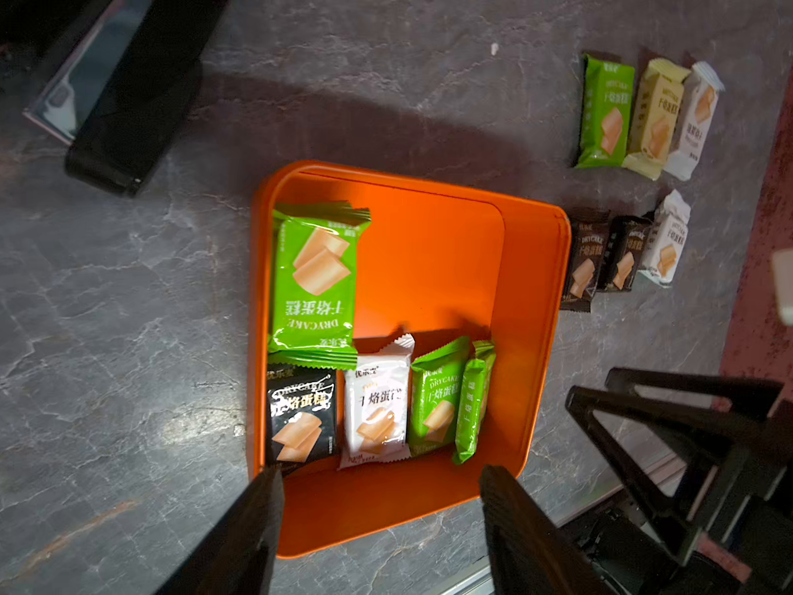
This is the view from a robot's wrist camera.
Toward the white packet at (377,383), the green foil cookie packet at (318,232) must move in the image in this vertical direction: down.
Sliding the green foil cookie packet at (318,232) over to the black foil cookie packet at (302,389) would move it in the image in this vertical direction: down.
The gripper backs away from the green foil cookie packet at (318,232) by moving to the right.
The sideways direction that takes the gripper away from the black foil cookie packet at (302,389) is right.
